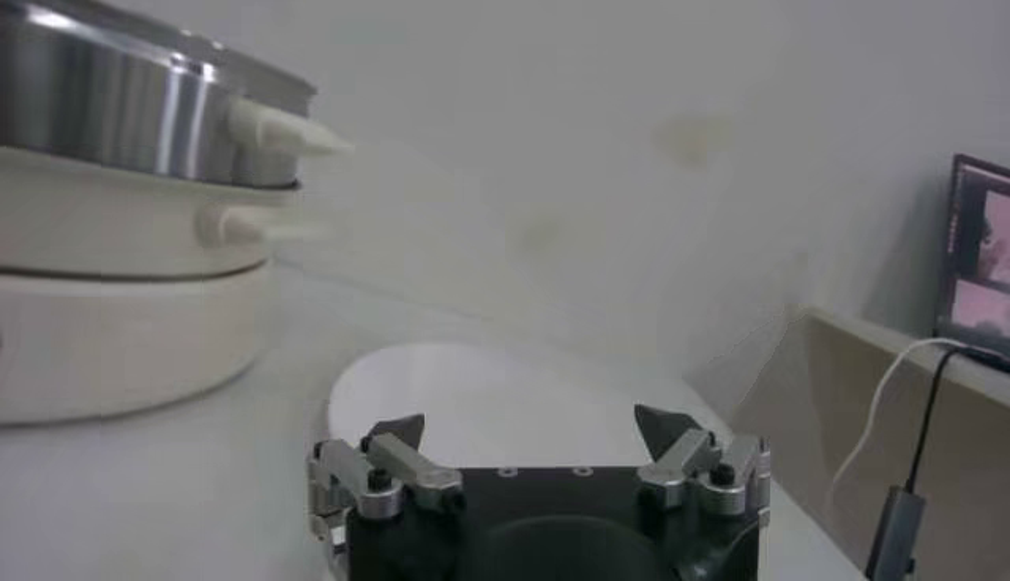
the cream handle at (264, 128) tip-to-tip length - 8cm.
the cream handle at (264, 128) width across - 2cm.
